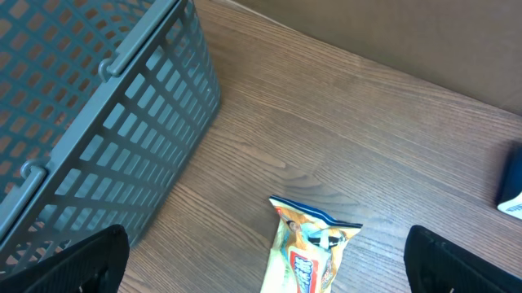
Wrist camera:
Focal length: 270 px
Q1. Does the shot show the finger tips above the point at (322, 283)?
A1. yes

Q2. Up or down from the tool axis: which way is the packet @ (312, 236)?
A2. down

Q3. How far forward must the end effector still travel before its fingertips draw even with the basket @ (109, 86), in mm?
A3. 148 millimetres

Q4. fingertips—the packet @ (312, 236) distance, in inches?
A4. 11.1 inches

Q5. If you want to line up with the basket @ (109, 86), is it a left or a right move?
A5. left

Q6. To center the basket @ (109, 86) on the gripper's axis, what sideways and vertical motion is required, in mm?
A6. 126 millimetres left; 21 millimetres up

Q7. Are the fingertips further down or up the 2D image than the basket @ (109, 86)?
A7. down

